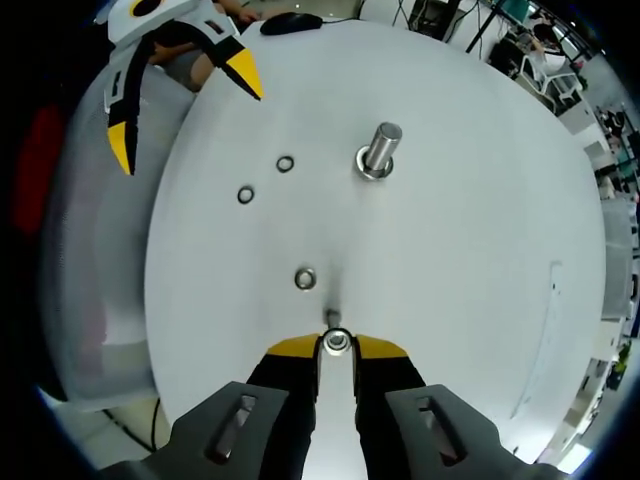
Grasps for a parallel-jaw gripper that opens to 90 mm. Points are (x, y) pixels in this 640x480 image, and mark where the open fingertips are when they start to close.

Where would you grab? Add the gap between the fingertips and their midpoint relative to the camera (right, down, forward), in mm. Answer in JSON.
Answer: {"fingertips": [[357, 142], [401, 164]], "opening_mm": 41, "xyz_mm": [44, -75, 160]}

